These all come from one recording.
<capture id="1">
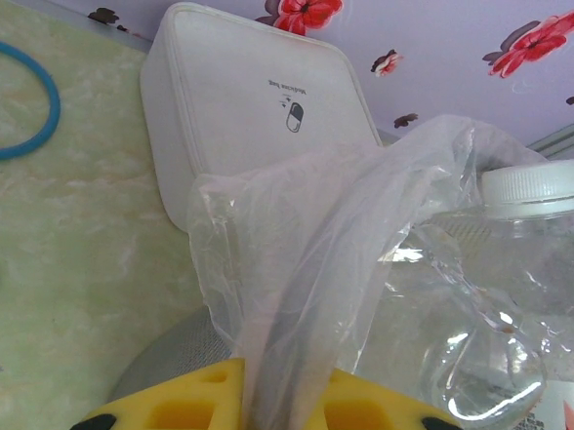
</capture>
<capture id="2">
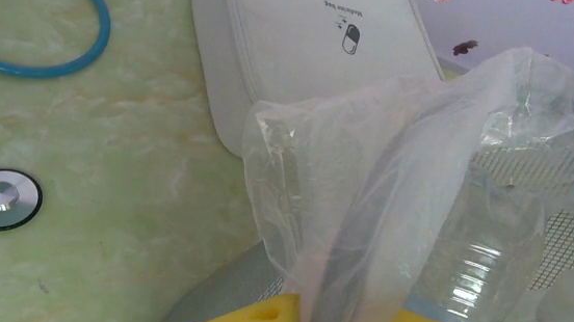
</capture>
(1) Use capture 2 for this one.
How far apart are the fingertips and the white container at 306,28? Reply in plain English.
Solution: The gap is 33cm.
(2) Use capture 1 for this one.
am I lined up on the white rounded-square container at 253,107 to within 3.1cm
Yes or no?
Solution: yes
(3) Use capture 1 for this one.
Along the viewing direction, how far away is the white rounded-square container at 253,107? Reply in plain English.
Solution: Estimated at 37cm.
